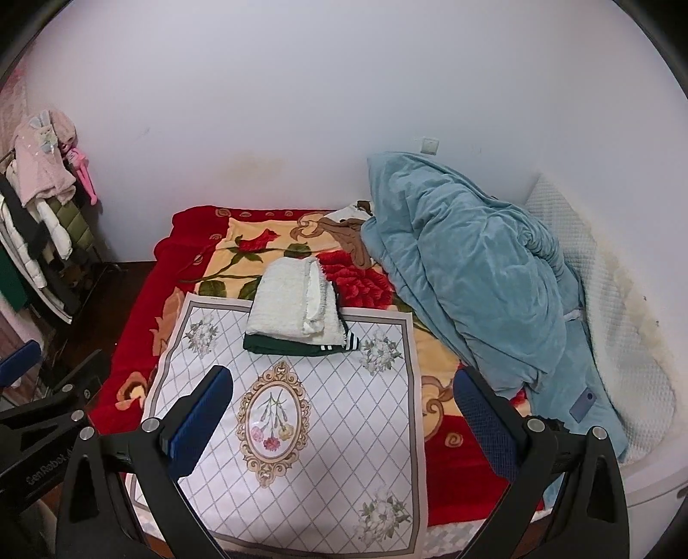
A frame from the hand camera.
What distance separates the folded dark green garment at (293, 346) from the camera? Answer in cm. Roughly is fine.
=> about 77 cm
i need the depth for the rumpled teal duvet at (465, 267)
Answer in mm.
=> about 704 mm
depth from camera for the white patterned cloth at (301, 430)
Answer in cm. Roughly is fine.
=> about 65 cm
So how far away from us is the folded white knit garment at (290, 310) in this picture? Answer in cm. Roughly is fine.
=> about 75 cm
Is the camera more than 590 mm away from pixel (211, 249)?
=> yes
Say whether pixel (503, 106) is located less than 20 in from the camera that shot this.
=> no
